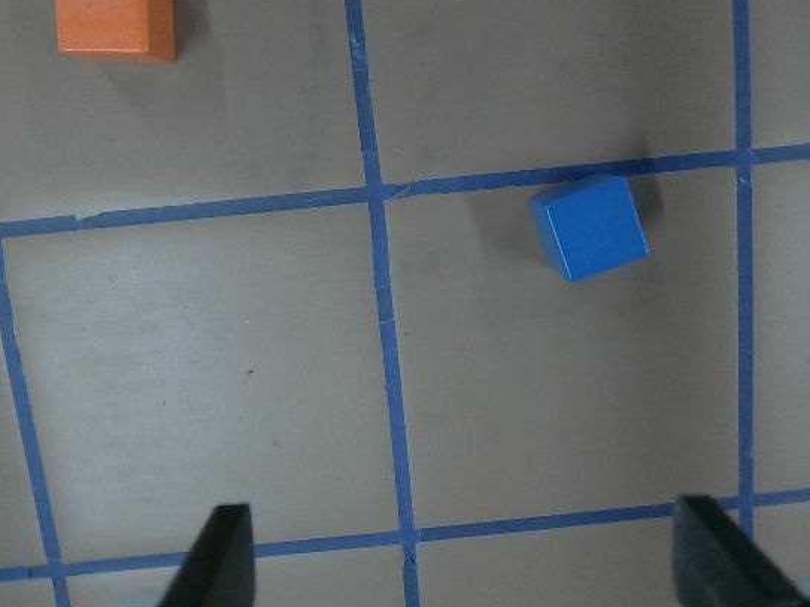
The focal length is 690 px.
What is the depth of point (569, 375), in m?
0.464
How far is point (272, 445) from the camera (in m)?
0.468
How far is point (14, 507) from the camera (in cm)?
47.1
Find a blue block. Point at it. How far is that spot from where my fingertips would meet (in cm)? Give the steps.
Where the fingertips would meet: at (458, 515), depth ~ 16.0 cm
Blue block: at (588, 221), depth ~ 39.7 cm
Ahead = object depth - fingertip depth = 39.7 - 16.0 = 23.7 cm
Right of the fingertips ~ 9.2 cm
Down from the fingertips ~ -8.3 cm
Straight-line distance = sqrt(ahead**2 + right**2 + down**2) = sqrt(23.7**2 + 9.2**2 + (-8.3)**2) = 26.7 cm
